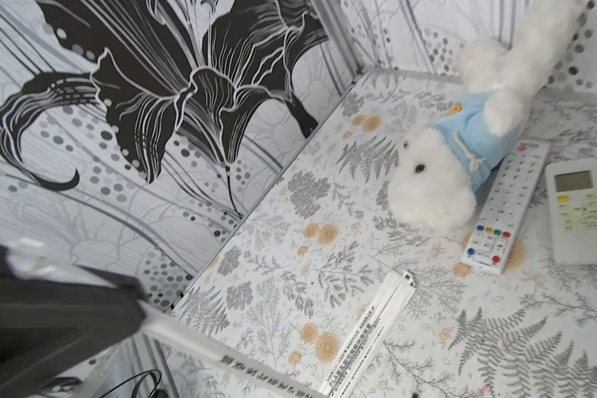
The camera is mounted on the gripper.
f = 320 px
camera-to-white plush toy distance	391 millimetres
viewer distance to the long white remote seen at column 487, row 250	390 millimetres
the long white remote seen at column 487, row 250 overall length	178 millimetres
